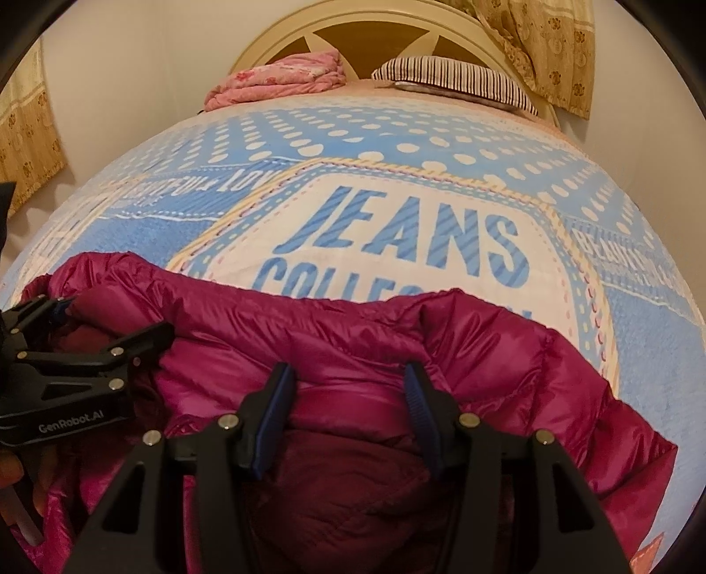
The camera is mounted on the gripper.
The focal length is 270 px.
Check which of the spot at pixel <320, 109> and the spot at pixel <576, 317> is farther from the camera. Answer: The spot at pixel <320, 109>.
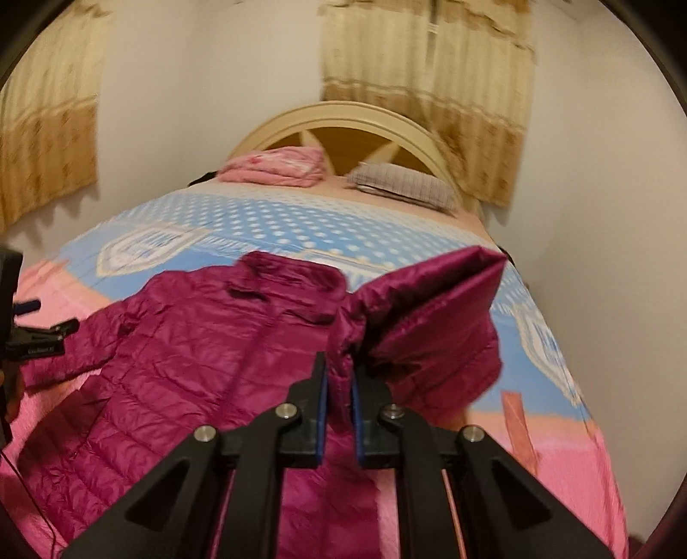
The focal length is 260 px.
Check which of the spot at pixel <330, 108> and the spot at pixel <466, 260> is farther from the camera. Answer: The spot at pixel <330, 108>.
